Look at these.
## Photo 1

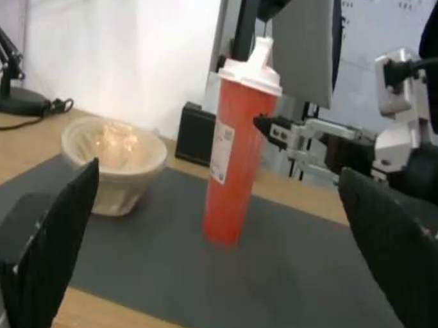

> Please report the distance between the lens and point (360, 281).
about 457 millimetres
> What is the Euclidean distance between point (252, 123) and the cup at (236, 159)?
about 41 millimetres
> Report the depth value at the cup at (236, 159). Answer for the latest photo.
about 408 millimetres
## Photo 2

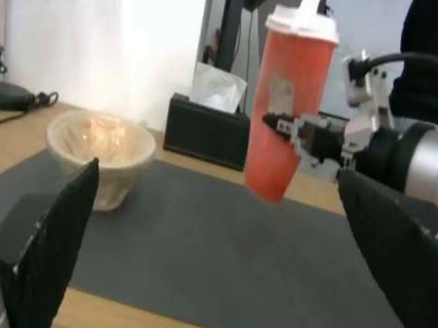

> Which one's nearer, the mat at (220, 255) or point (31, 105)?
the mat at (220, 255)
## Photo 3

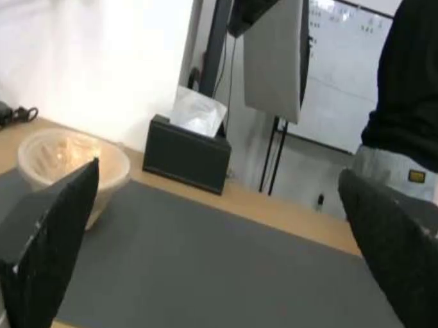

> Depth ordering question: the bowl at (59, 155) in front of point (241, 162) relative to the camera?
yes
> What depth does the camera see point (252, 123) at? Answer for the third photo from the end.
about 395 millimetres
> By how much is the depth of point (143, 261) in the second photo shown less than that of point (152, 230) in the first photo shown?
72 millimetres
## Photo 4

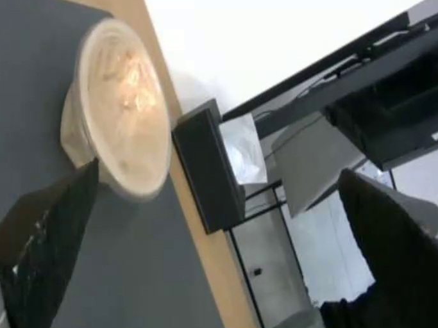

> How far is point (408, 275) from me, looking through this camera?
about 94 millimetres
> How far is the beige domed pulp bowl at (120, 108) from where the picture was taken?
about 396 millimetres
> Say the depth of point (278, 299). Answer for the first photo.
about 364 millimetres
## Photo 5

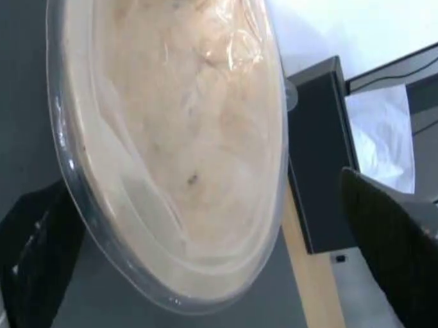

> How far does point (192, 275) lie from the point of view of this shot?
about 106 millimetres
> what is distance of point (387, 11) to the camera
about 498 millimetres
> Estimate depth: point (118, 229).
about 84 millimetres
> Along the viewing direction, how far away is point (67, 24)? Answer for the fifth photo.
about 80 millimetres
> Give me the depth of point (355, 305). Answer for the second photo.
about 387 millimetres
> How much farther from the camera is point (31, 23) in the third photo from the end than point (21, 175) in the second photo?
374 millimetres
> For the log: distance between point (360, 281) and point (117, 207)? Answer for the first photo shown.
about 352 millimetres
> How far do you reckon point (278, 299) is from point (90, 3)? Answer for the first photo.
about 763 millimetres
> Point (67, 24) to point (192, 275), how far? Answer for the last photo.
about 70 millimetres
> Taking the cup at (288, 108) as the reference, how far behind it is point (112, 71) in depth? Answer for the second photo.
about 428 millimetres
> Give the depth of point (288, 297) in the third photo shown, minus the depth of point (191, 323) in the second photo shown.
151 millimetres
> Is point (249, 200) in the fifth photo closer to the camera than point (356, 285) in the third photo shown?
yes
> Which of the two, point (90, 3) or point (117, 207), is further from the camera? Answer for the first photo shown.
point (90, 3)
